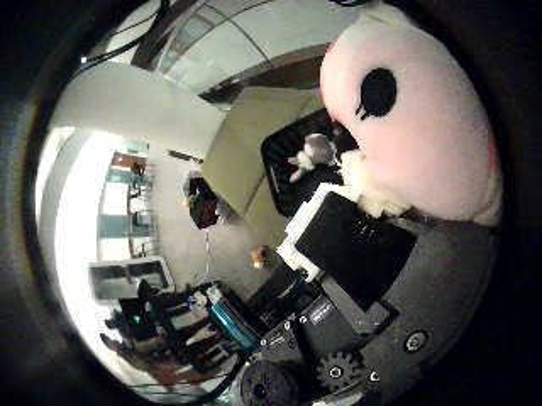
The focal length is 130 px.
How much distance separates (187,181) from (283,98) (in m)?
1.575

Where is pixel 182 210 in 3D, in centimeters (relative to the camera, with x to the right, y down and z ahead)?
(-155.2, 19.2, 202.8)

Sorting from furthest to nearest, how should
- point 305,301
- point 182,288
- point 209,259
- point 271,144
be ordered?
1. point 182,288
2. point 209,259
3. point 305,301
4. point 271,144

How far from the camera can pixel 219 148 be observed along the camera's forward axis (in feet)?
2.632

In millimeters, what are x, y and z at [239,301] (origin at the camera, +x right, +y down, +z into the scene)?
(-92, 327, 334)

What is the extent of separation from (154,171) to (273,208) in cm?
540.2

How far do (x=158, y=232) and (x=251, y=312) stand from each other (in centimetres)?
417.1

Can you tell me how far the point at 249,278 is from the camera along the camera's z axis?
1.150 m

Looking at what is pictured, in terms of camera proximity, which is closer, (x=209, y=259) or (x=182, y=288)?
(x=209, y=259)

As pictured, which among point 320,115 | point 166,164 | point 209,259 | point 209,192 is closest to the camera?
point 320,115

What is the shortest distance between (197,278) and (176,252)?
2.789 feet

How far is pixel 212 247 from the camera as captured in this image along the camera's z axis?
1470mm

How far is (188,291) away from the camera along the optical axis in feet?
3.230

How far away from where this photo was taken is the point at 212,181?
32.04 inches

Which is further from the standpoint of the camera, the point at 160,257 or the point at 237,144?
the point at 160,257

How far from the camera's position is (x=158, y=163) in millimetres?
3541

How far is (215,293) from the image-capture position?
1.065m

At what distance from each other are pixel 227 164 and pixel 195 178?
72.1cm

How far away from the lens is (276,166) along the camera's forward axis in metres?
0.492

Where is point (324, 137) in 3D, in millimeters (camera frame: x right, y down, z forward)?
(180, -200, 365)

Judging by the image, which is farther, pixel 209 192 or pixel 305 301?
pixel 209 192

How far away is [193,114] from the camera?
787 mm

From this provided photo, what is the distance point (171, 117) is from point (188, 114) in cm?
14.5
